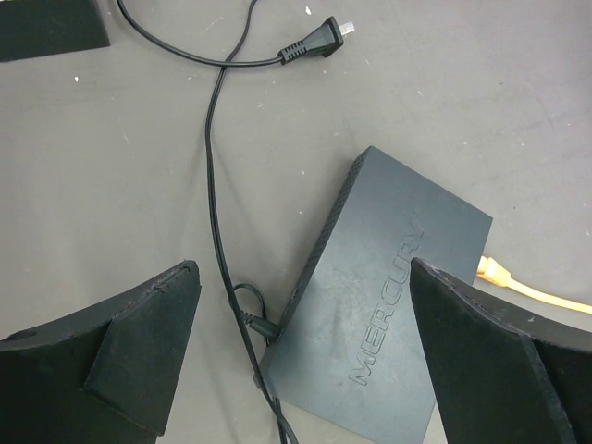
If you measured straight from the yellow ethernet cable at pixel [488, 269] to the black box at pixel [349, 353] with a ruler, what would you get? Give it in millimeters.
117 mm
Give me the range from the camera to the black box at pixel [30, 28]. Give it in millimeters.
197 mm
